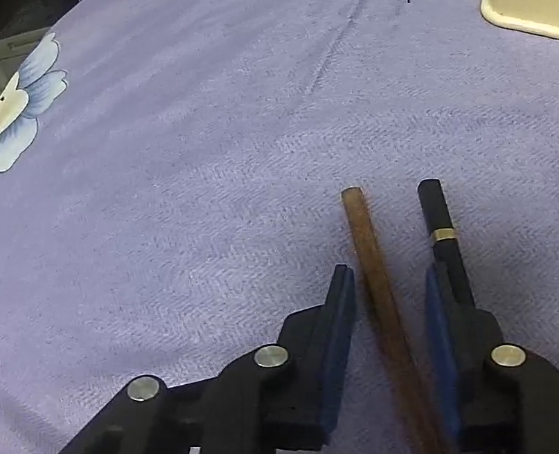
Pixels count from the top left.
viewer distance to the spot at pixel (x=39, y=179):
19.4cm
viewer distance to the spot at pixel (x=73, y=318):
15.1cm
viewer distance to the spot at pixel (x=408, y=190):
14.0cm
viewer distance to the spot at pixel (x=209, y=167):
16.6cm
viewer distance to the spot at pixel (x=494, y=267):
11.9cm
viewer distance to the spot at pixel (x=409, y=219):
13.5cm
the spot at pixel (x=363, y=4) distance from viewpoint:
19.5cm
